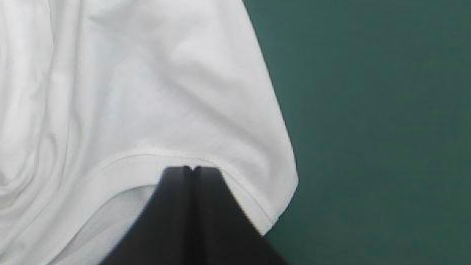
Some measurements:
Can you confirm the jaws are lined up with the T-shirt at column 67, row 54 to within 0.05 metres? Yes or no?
no

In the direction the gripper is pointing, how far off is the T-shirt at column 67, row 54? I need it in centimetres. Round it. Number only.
22

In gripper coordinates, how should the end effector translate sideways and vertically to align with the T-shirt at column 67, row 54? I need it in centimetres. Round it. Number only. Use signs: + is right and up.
-8, -4

